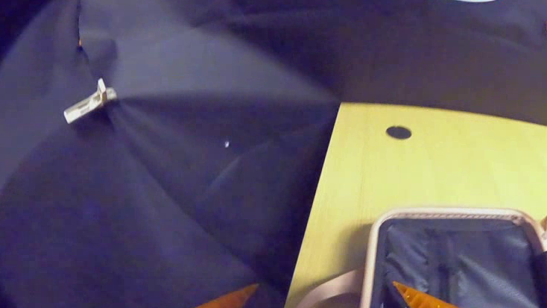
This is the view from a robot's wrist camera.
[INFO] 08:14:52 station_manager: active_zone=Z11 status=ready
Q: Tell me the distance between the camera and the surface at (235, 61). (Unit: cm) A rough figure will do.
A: ~45 cm
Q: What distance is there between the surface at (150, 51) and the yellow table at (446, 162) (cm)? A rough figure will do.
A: ~59 cm
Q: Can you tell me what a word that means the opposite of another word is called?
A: It is called an antonym.
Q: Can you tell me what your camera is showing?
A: Orange gripper tips reach in from the bottom of a view of a light yellow wooden surface, with an open pink-rimmed case at the lower right and dark fabric spread over the left side and along the top.
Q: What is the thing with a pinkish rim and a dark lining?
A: It looks like an open zippered case.
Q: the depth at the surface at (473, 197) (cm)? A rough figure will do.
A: ~28 cm
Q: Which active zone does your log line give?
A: The log line gives the active zone as Z11.
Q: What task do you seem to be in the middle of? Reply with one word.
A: Packing
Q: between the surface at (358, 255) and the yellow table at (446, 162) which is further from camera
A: the yellow table at (446, 162)
